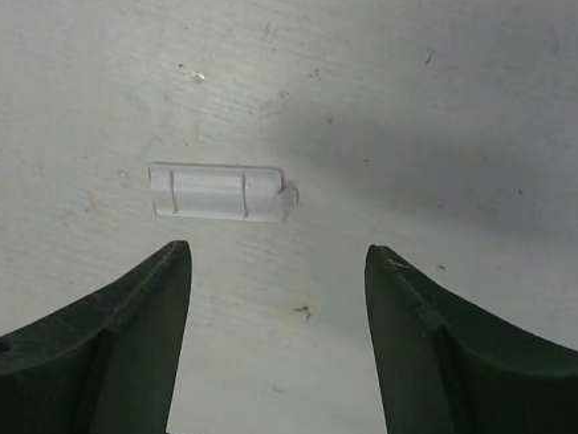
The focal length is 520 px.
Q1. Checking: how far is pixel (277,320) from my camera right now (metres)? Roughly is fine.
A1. roughly 0.23 m

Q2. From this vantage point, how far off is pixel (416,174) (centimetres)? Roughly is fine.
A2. roughly 19 cm

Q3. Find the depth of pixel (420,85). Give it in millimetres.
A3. roughly 175 mm

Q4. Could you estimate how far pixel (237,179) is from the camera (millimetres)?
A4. roughly 205 mm

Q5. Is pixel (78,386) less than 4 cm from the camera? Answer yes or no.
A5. no

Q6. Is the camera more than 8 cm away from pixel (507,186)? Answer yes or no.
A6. yes

